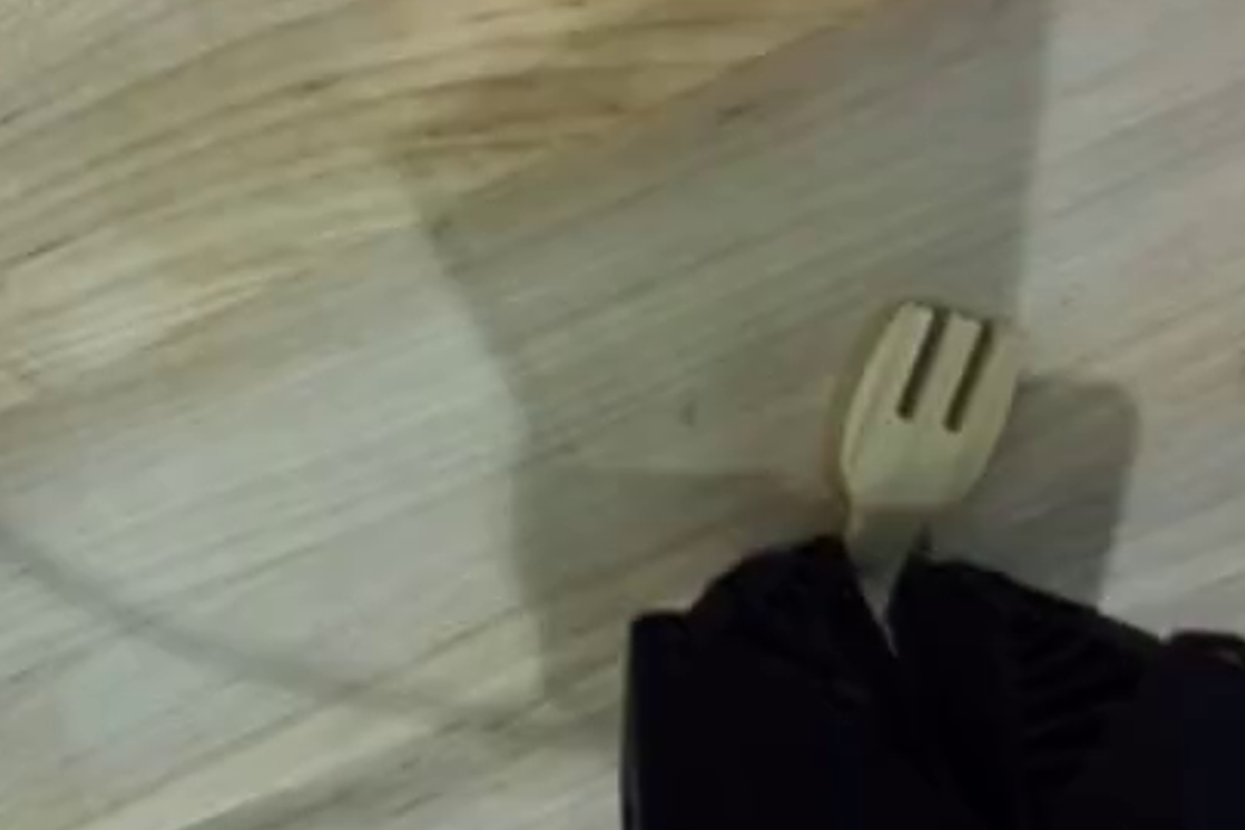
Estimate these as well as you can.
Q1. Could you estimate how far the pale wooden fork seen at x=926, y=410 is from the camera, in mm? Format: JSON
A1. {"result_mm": 201}

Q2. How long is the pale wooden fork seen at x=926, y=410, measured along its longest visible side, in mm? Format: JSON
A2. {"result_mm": 50}

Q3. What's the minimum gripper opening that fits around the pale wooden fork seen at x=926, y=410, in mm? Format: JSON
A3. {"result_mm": 27}

